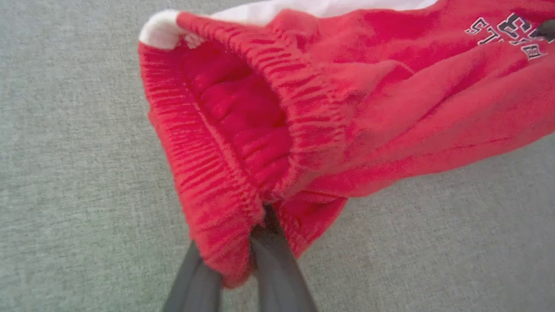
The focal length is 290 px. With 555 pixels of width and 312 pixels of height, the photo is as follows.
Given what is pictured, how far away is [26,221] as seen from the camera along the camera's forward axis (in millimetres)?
105

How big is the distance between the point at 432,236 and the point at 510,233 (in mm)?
66

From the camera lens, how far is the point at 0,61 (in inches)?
5.13

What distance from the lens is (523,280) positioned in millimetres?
182

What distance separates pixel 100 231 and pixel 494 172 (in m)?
0.255

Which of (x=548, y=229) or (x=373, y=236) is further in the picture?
(x=548, y=229)

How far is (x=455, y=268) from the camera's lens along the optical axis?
0.172 m

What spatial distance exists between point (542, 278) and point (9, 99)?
0.324 m

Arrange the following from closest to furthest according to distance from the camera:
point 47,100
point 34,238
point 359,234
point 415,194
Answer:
1. point 34,238
2. point 47,100
3. point 359,234
4. point 415,194

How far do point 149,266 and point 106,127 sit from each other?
0.068 meters

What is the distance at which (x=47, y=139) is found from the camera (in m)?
0.120

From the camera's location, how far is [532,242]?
19.9 centimetres

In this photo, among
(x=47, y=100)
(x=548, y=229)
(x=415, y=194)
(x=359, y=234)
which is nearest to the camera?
(x=47, y=100)

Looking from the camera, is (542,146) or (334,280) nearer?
(334,280)

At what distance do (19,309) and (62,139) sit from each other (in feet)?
0.236

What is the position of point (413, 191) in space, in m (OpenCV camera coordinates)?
(0.084, 0.022, 0.184)

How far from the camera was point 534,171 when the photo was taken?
0.757 ft

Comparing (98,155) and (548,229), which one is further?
(548,229)

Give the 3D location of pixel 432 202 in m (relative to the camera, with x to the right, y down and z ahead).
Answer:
(0.097, 0.029, 0.185)

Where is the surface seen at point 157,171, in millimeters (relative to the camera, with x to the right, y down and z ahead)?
(-56, 7, 130)

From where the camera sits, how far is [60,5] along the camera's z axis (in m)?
0.158

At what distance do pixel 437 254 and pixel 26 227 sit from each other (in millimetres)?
209

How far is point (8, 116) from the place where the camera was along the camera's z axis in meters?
0.119
